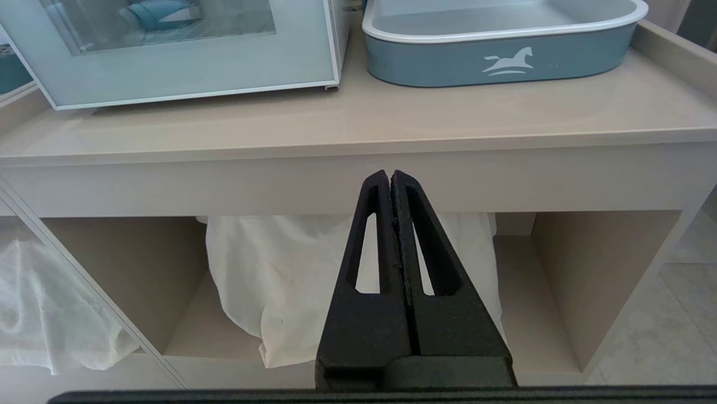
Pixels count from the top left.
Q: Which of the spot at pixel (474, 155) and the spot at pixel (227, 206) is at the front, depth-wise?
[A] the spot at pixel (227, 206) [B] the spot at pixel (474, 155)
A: B
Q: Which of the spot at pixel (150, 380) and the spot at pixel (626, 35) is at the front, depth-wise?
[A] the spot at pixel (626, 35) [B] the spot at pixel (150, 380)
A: A
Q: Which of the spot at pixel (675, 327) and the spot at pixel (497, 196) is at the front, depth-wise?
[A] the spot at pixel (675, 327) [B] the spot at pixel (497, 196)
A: B
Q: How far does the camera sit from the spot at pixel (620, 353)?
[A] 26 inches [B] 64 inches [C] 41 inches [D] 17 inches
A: C
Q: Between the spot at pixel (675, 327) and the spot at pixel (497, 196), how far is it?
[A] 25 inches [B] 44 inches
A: B
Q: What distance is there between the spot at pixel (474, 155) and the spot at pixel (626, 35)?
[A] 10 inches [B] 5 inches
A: A
